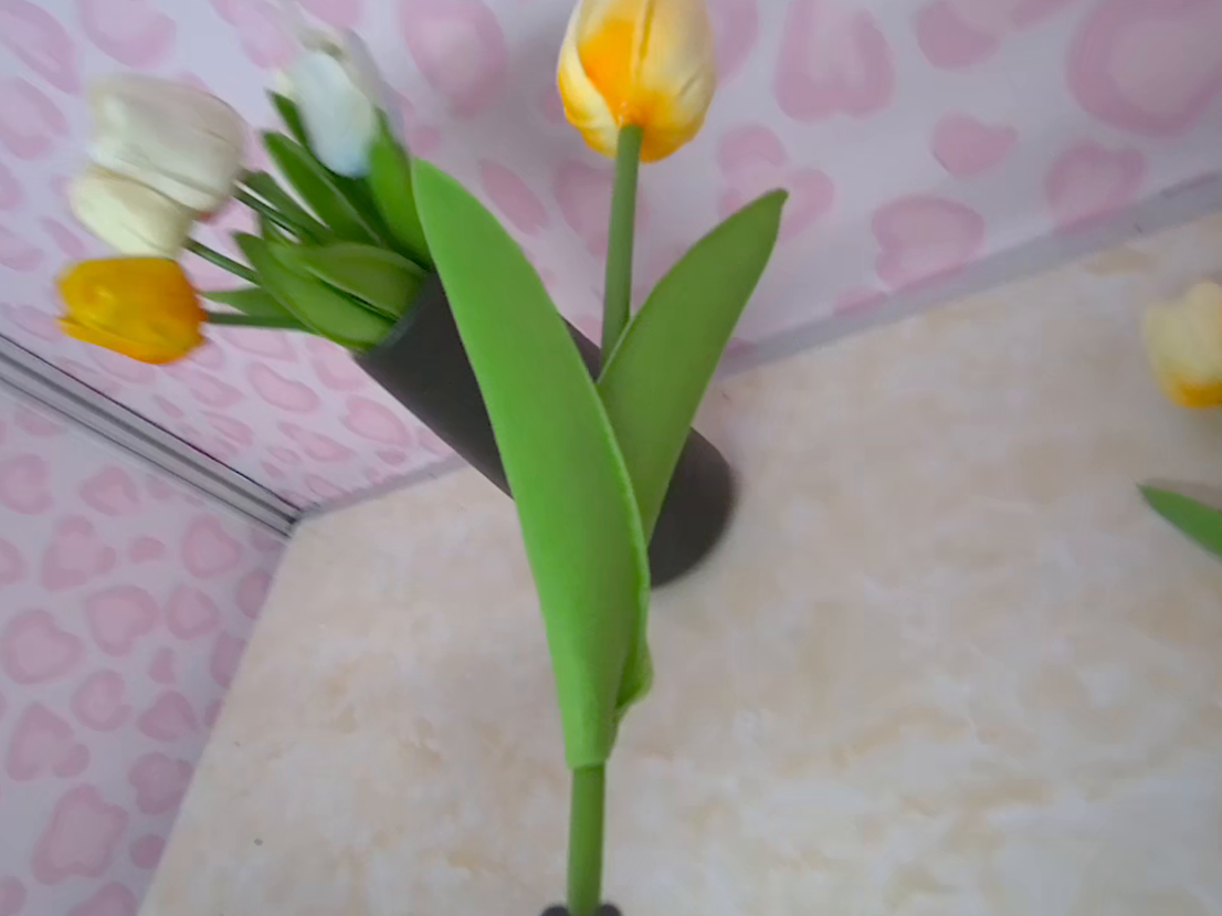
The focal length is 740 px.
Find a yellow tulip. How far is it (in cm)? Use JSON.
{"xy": [635, 55], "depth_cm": 14.3}
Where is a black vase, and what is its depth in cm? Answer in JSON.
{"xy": [415, 364], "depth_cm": 32.3}
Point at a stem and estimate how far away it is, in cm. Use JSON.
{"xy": [629, 133], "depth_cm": 14.6}
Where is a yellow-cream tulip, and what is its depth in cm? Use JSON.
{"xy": [1211, 345], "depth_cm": 27.0}
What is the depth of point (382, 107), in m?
0.266
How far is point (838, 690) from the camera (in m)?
0.340
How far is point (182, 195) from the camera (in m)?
0.242
